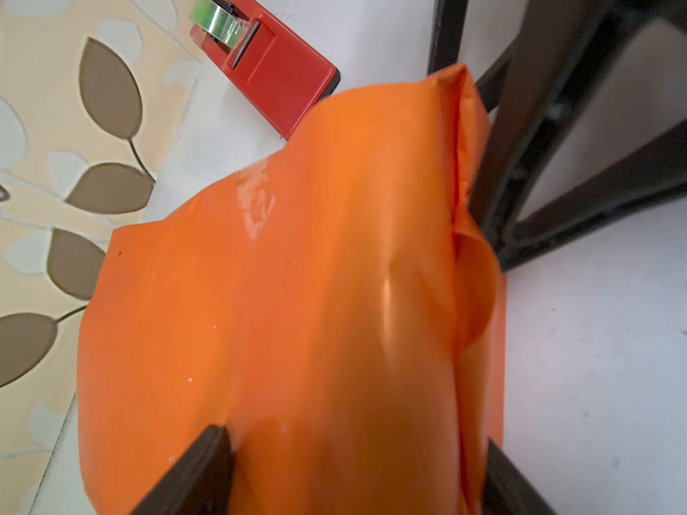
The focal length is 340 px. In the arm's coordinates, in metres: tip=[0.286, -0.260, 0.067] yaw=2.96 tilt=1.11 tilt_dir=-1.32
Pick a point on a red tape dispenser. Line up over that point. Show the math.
Red tape dispenser: at (272, 73)
Going straight down, the gripper lands at: (344, 453)
Offset right in the image ≈ -0.068 m
Offset up in the image ≈ 0.215 m
Image right, in the arm's axes = (cos(yaw), sin(yaw)) = (cos(2.96), sin(2.96)) = (-0.984, 0.181)
Image up, in the arm's axes = (-sin(yaw), cos(yaw)) = (-0.181, -0.984)
Move = offset right * image right + offset up * image up = -0.068 * (-0.984, 0.181) + 0.215 * (-0.181, -0.984) = (0.028, -0.224) m
Target = tip + move = (0.286, -0.260) + (0.028, -0.224) = (0.314, -0.484) m
Distance to move = sqrt(0.028^2 + (-0.224)^2) = 0.226 m
Lined up before moving (within 0.02 m)? 0.226 >= 0.02, so no
